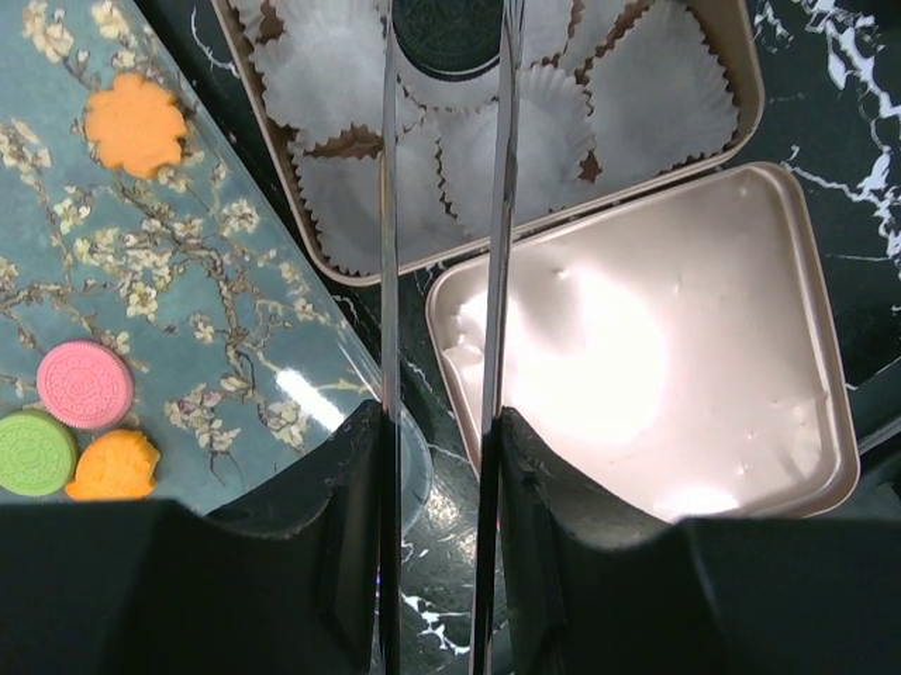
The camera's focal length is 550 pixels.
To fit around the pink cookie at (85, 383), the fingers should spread 4.6cm.
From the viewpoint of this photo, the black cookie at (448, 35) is 14.1cm away.
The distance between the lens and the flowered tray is 26.6cm.
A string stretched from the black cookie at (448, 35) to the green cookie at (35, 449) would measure 27.9cm.
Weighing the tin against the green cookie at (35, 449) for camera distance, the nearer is the tin.
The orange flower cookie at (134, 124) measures 4.2cm across.
